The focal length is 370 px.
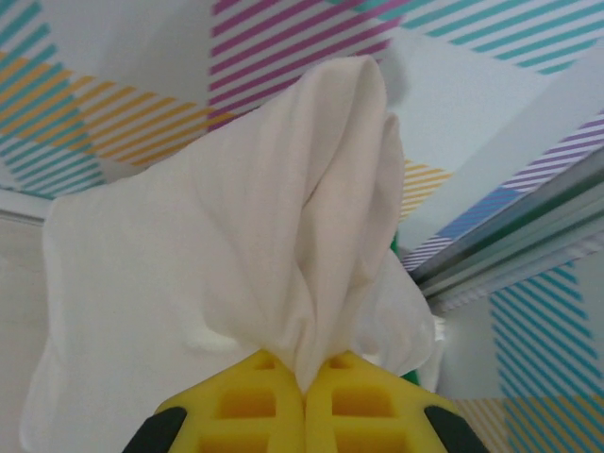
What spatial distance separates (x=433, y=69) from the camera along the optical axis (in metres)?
0.197

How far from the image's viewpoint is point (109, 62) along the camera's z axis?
21.7cm

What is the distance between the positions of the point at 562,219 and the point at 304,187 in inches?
9.75

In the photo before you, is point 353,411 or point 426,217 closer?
point 353,411

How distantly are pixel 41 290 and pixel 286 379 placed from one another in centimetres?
32.8

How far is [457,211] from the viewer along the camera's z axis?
309mm

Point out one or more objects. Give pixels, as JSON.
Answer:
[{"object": "white t-shirt", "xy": [236, 255]}]

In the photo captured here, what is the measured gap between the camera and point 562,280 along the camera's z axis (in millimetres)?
270

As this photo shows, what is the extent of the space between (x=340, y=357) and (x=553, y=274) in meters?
0.268

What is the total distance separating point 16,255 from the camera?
0.323 meters

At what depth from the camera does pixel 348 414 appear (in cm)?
7.2

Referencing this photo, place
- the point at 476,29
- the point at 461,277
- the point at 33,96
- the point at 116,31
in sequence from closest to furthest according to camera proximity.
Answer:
the point at 476,29 → the point at 116,31 → the point at 33,96 → the point at 461,277

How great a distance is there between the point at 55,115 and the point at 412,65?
0.242 meters

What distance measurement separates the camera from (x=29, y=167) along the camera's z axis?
322mm

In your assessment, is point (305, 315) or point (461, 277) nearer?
point (305, 315)

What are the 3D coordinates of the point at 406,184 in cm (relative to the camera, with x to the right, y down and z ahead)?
(8.4, -3.3, 28.6)

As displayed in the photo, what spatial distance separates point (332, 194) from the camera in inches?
3.38

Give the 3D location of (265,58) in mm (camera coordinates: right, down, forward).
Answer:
(-18, -93, 203)
